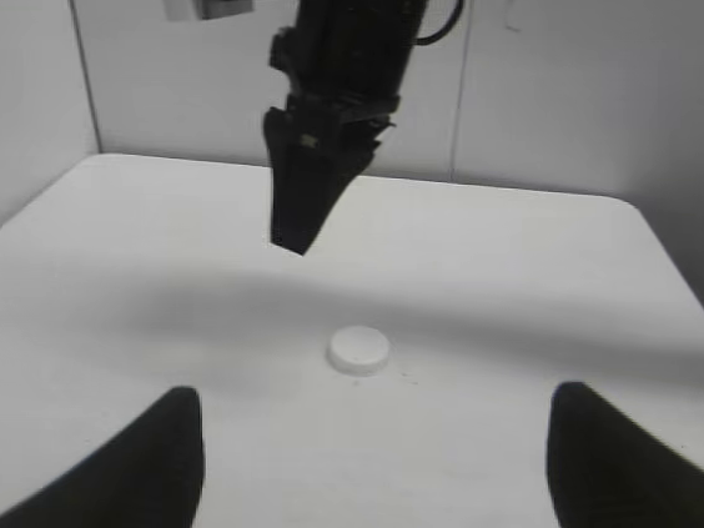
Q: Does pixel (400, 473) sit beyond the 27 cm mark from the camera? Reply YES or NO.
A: YES.
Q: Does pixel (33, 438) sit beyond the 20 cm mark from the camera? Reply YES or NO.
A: YES.
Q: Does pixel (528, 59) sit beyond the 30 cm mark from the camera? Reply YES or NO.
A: YES.
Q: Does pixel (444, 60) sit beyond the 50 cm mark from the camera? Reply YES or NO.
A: YES.
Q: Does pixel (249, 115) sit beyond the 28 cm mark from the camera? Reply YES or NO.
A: YES.
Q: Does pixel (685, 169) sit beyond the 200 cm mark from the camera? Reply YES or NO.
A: NO.
